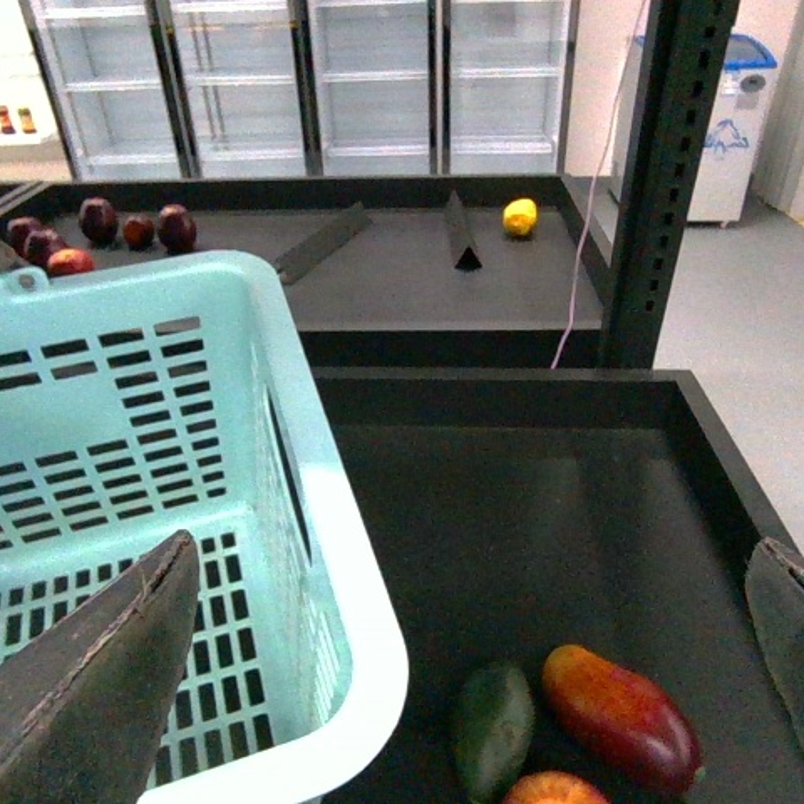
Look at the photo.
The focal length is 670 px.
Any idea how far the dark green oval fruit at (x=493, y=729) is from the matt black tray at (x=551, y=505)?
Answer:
29.9 cm
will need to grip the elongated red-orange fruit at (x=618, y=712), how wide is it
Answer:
6.2 cm
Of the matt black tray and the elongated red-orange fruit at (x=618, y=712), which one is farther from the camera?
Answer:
the matt black tray
